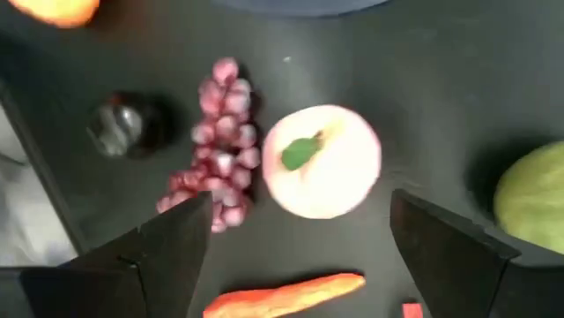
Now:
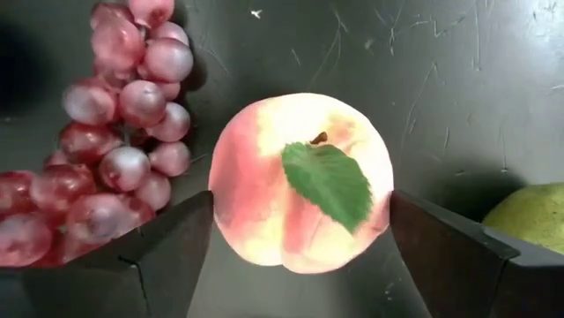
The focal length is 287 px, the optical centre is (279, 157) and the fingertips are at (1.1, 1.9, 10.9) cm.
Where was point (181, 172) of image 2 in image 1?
[255, 166]
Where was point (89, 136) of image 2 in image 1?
[203, 150]
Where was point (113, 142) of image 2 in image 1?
[216, 152]
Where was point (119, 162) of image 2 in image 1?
[219, 162]
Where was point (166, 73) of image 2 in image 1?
[235, 111]
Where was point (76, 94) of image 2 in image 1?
[195, 129]
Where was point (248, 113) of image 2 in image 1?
[275, 126]
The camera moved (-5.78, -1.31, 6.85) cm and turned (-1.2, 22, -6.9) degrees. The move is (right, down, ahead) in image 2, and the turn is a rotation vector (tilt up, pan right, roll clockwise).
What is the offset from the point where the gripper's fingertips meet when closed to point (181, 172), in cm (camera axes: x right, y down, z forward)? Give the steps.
Match in image 1: (255, 166)
Lens distortion: small
Corrected for the turn = (255, 166) rotated by (1.2, -22, 6.9) degrees = (134, 150)
Parallax in x = 134 - 181 = -47 px
Pixels from centre = 134 - 279 = -145 px
Depth = (focal length * move right - pixels from centre * move ahead) / parallax = (287 * (-5.78) - (-145) * 6.85) / (-47) = (-1658.86 - (-993.25)) / (-47) = -665.61 / (-47) = 14.2 cm
Right of the camera = (x - centre x) * depth / focal length = (181 - 279) * 14.2 / 287 = -4.8 cm
Down from the camera = (y - centre y) * depth / focal length = (172 - 157) * 14.2 / 287 = 0.7 cm
From the fingertips = (right, down, depth) - fingertips = (-4.8, 0.7, 14.2) - (1.1, 1.9, 10.9) = (-5.9, -1.2, 3.3) cm
Between the fingers? no
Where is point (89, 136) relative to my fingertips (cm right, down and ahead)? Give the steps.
Match in image 1: (203, 150)
Lens distortion: small, but there's too little parallax to triangulate reliably
Depth by eye ≈ 11.3 cm
Right of the camera = (x - centre x) * depth / focal length = (89 - 279) * 11.3 / 287 = -7.5 cm
Down from the camera = (y - centre y) * depth / focal length = (136 - 157) * 11.3 / 287 = -0.8 cm
From the fingertips = (right, down, depth) - fingertips = (-7.5, -0.8, 11.3) - (1.1, 1.9, 10.9) = (-8.6, -2.7, 0.4) cm
Between the fingers? no
